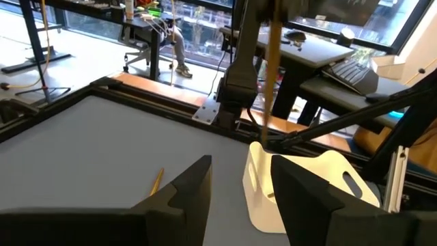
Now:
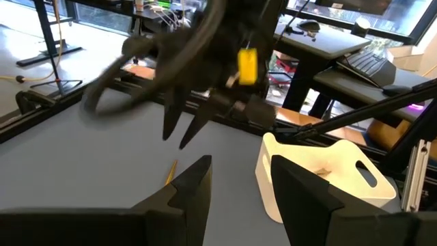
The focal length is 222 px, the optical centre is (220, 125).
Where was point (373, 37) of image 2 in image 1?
[358, 46]
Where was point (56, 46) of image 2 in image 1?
[43, 53]
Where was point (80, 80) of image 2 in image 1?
[69, 88]
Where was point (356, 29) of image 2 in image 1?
[341, 39]
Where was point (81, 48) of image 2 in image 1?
[70, 55]
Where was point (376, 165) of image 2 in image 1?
[359, 171]
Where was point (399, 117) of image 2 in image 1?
[379, 124]
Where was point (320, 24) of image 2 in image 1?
[307, 34]
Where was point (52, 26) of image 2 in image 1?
[39, 33]
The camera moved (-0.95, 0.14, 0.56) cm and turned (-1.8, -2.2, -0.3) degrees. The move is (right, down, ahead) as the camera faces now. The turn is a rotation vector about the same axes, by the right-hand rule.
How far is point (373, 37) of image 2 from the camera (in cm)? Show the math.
In image 1: (358, 46)
Lens distortion: small
With the camera's turn undone = (358, 46) rotated by (1.8, 2.2, 0.3) degrees = (372, 37)
Shift in x = 372 − 373 = -1 px, too small to triangulate
Depth ≈ 285.7 cm
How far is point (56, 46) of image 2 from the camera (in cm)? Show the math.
In image 1: (43, 53)
Lens distortion: small
With the camera's turn undone = (43, 53) rotated by (1.8, 2.2, 0.3) degrees = (55, 47)
Shift in x = 55 − 56 = -1 px, too small to triangulate
Depth ≈ 241.2 cm
